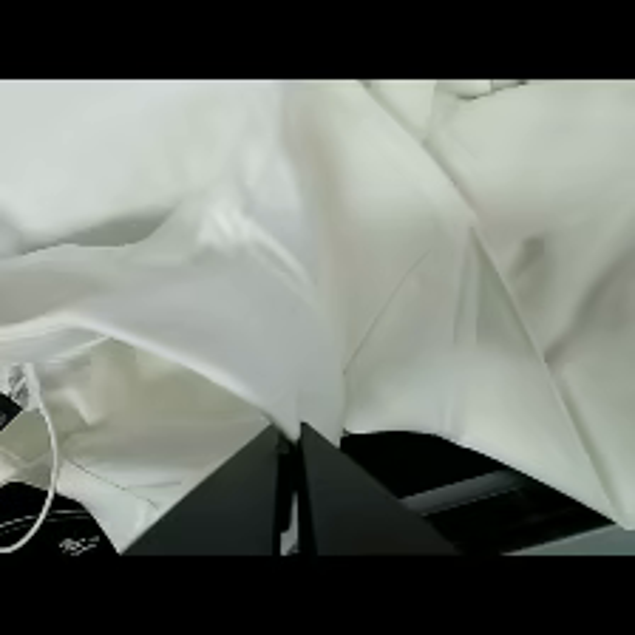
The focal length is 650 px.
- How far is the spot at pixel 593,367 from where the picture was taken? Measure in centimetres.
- The depth is 30.7 centimetres.
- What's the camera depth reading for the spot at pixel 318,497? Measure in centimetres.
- It's about 14.7 centimetres away.
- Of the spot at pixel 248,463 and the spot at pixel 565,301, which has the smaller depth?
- The spot at pixel 248,463 is closer.
